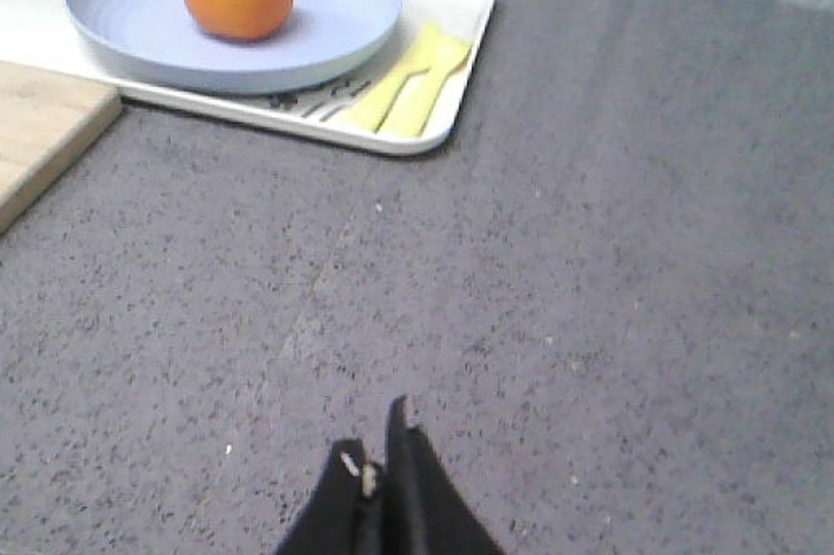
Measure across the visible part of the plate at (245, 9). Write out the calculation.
Physical span: about 21.5 cm
Edges: (67, 2), (398, 16)
Span in the image = sqrt((398 - 67)^2 + (16 - 2)^2) = 331 px
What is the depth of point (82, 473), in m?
0.294
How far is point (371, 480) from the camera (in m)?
0.098
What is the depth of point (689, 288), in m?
0.395
